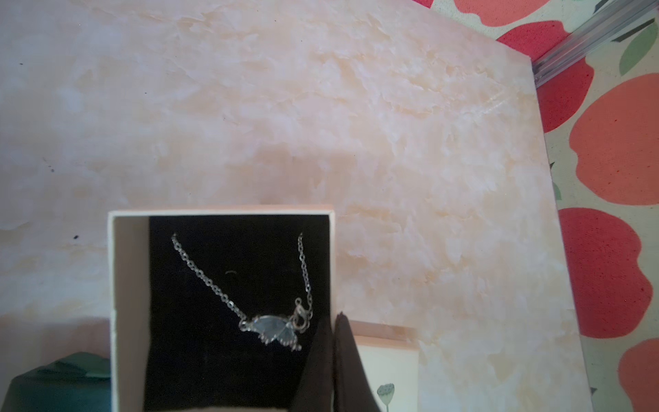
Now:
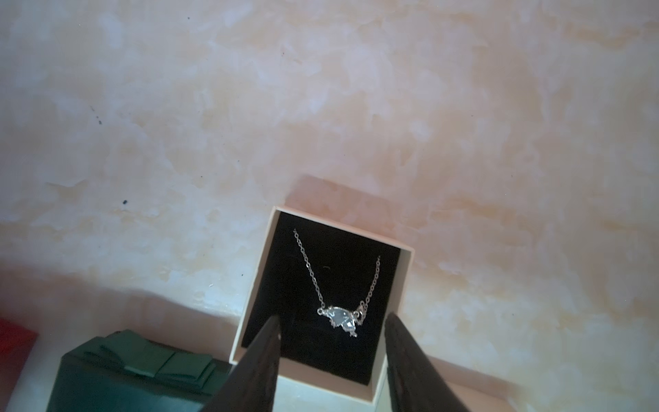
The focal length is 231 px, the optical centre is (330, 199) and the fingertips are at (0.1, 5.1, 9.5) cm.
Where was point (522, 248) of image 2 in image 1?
[396, 233]
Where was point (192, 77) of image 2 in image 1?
[148, 134]
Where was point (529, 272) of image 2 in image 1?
[403, 248]
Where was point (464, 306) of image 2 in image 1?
[368, 279]
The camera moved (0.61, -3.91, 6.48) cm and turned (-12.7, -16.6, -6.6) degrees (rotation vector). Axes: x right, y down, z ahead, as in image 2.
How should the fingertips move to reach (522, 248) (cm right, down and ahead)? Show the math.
In image 1: (396, 233)
Lens distortion: small
Without the rotation = (396, 233) rotated by (12.7, 16.6, 6.6) degrees = (474, 195)
Shift in y = 195 - 248 = -53 px
Pixels from centre = 195 - 199 = -4 px
Depth = (focal length · move down - pixels from centre · move ahead) / shift = (231 · (-3.91) - (-4) · 6.48) / (-53) = (-903.21 - (-25.92)) / (-53) = -877.29 / (-53) = 16.6 cm
Right of the camera ≈ 13.9 cm
Down from the camera ≈ 3.3 cm
Offset = (right, down, depth) - fingertips = (13.9, 3.3, 16.6) - (0.1, 5.1, 9.5) = (13.8, -1.8, 7.1) cm
Would closing now pinch that exact spot? no
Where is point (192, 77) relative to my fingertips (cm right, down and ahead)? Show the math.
In image 1: (148, 134)
Lens distortion: small
Without the rotation = (148, 134) rotated by (12.7, 16.6, 6.6) degrees = (238, 74)
Shift in x = 238 - 192 = 46 px
Pixels from centre = 238 - 330 = -92 px
Depth = (focal length · move right - pixels from centre · move ahead) / shift = (231 · 0.61 - (-92) · 6.48) / 46 = (140.91 - (-596.16)) / 46 = 737.07 / 46 = 16.0 cm
Right of the camera ≈ -9.6 cm
Down from the camera ≈ -7.9 cm
Offset = (right, down, depth) - fingertips = (-9.6, -7.9, 16.0) - (0.1, 5.1, 9.5) = (-9.7, -13.0, 6.5) cm
Would closing now pinch that exact spot? no
